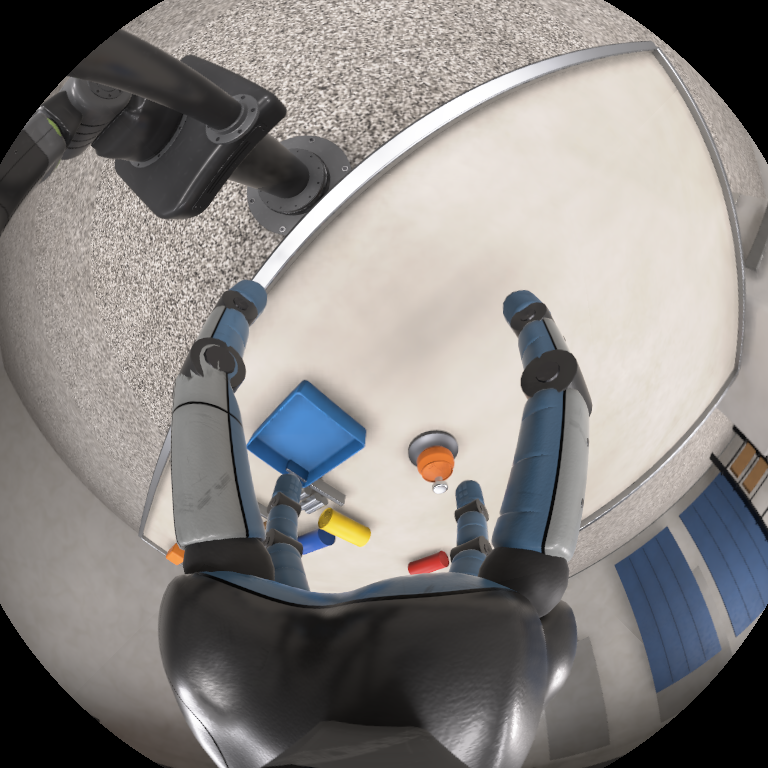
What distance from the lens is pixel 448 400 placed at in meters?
0.456

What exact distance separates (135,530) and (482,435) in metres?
6.443

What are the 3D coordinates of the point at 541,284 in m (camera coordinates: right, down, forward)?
(0.249, -0.157, 0.350)

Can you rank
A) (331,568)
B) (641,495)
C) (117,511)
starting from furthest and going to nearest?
(117,511) → (641,495) → (331,568)

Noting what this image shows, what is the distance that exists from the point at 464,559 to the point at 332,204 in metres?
0.370

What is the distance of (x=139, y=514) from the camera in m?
2.580

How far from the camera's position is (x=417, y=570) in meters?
0.731

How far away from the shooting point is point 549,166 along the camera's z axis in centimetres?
25.3

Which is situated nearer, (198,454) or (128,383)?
(198,454)

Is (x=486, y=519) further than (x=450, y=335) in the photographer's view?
No

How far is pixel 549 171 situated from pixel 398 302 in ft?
1.082

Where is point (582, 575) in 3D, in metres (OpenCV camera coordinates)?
(4.279, 4.128, 3.540)

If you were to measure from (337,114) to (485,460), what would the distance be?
4.653 feet

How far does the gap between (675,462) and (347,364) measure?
446.4 centimetres

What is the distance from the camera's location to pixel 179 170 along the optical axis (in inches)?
9.07

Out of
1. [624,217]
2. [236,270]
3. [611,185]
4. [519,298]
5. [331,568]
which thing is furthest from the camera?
[236,270]

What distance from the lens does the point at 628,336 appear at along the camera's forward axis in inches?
14.99

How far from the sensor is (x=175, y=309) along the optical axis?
1.155 meters

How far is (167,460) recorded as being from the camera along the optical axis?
1.747 feet

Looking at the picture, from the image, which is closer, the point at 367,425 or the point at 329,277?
the point at 329,277

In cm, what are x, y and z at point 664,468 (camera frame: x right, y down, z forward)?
(367.7, 110.8, 196.4)

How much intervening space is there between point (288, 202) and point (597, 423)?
4.064ft

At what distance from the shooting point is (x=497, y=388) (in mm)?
443
